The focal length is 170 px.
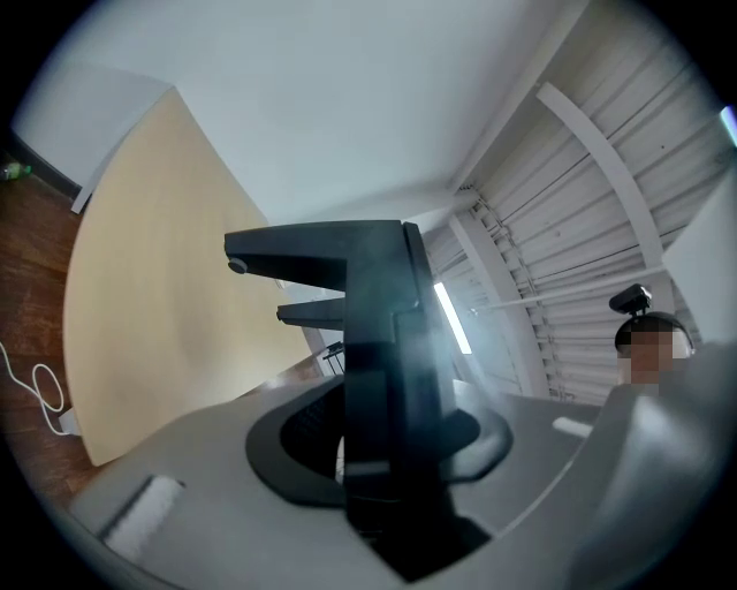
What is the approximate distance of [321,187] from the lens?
100.2 centimetres

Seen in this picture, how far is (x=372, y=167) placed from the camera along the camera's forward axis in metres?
1.005

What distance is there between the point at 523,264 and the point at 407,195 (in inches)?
57.01

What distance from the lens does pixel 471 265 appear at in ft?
7.958

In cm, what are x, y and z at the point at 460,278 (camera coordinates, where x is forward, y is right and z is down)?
(279.6, 153.2, -27.2)

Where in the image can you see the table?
(151, 310)

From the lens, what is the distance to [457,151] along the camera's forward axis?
1103 millimetres

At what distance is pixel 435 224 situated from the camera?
195.2 cm

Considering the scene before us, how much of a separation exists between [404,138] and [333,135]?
44.9cm

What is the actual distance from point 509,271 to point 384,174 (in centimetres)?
176.9

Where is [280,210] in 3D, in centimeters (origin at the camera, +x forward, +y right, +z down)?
(103.0, -60.9, -56.5)

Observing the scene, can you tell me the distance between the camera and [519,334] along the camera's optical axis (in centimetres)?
158.5

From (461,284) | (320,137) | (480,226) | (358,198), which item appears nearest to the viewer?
(320,137)

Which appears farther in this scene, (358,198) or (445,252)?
(445,252)

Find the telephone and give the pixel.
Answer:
(379, 345)

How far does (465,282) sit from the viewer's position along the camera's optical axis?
2.677m

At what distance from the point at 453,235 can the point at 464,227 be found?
0.848m

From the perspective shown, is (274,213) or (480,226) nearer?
(274,213)

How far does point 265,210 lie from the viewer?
37.58 inches
